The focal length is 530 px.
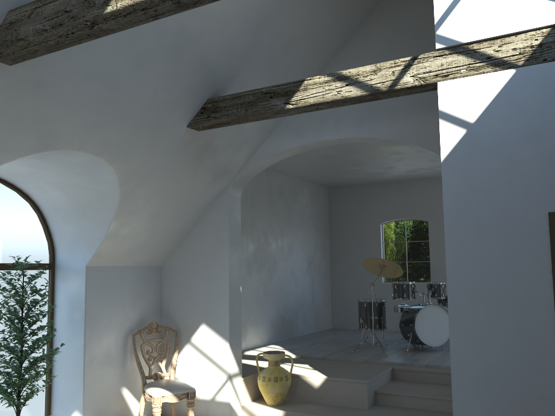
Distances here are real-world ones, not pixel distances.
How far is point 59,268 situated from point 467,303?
432 cm

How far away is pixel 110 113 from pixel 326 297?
7429mm

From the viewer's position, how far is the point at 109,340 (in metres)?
5.90

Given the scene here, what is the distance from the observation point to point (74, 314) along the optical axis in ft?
18.7

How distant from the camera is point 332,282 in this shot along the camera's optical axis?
11.1 m

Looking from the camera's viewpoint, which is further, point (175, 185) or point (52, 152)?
point (175, 185)

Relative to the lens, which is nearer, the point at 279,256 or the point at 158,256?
the point at 158,256

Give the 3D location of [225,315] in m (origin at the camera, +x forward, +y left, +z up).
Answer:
(6.16, 0.60, -1.24)

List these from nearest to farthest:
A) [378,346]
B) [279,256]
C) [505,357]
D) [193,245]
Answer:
1. [505,357]
2. [193,245]
3. [378,346]
4. [279,256]

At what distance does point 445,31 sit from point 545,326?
7.14 ft

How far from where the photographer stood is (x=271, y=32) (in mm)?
4871

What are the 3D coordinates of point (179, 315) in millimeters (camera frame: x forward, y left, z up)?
(6498, 1194, -1305)

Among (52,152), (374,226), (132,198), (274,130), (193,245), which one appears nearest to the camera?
(52,152)

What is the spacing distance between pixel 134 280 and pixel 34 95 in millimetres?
2969

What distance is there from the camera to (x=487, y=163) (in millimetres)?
3685

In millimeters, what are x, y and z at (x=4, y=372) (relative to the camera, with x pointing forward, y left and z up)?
(5032, 2564, -1546)

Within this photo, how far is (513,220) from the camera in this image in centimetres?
357

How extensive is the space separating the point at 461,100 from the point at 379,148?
3.86 meters

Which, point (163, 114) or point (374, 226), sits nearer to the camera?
point (163, 114)

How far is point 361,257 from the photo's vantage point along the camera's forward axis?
1084 cm

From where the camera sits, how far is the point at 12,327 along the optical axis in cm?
495

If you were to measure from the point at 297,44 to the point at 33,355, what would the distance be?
13.9 ft

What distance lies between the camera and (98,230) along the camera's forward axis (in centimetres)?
556
